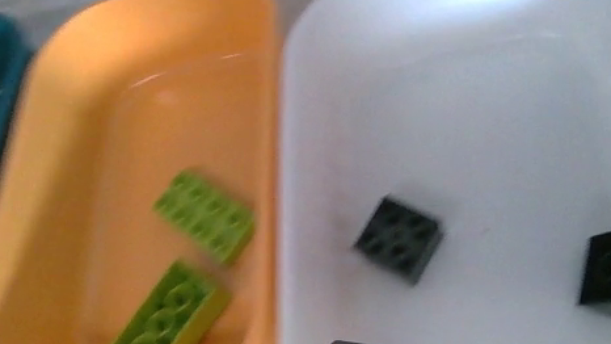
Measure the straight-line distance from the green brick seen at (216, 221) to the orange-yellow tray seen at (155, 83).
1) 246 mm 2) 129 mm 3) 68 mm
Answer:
2)
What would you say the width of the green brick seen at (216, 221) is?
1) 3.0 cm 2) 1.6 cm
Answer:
1)
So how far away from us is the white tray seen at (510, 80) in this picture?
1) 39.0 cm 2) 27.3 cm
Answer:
2)
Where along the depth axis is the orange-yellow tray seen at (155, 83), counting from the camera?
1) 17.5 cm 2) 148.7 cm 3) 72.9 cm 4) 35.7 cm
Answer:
4)
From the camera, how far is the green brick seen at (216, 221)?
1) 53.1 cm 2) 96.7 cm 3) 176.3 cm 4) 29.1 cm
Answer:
4)
